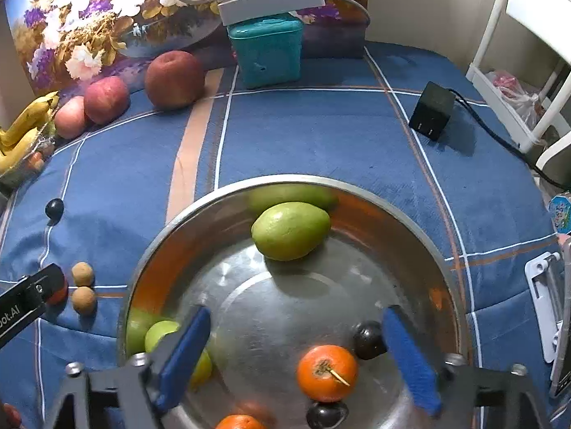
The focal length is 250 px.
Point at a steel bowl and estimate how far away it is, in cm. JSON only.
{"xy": [440, 258], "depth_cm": 15.0}
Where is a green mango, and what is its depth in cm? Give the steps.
Pixel: (291, 229)
Edges: (250, 231), (329, 231)
Span in pixels = 329 - 250 = 79 px
True span ≈ 5.2 cm
Depth = focal length · true span / span in pixels = 250 · 5.2 / 79 = 16.5 cm
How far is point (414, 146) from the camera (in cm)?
22.7
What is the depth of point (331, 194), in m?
0.175
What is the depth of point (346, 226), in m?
0.184
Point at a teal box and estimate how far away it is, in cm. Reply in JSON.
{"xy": [266, 49], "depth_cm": 22.0}
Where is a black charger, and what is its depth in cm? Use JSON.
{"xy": [433, 111], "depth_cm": 20.4}
